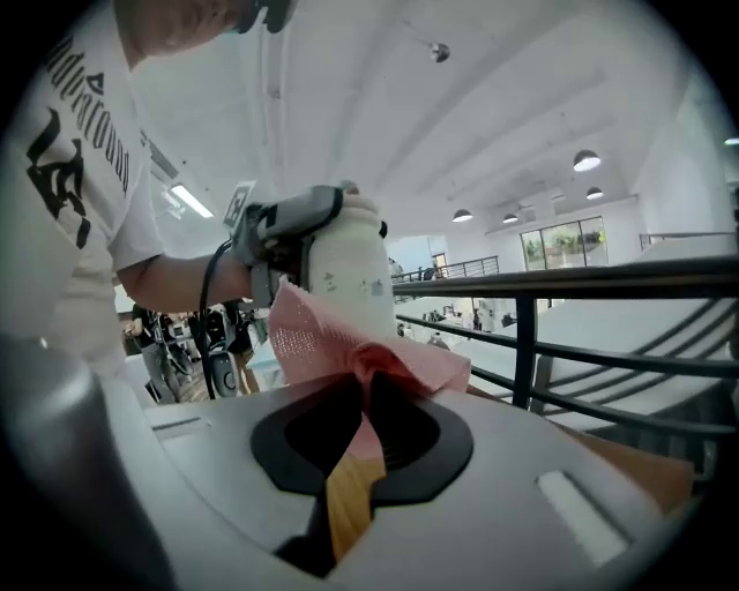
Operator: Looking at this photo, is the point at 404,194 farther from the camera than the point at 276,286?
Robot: Yep.
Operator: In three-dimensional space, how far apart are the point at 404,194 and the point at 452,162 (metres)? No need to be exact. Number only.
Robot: 1.7
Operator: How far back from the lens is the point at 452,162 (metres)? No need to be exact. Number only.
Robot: 3.5
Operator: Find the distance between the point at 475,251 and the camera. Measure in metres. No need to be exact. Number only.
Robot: 5.8
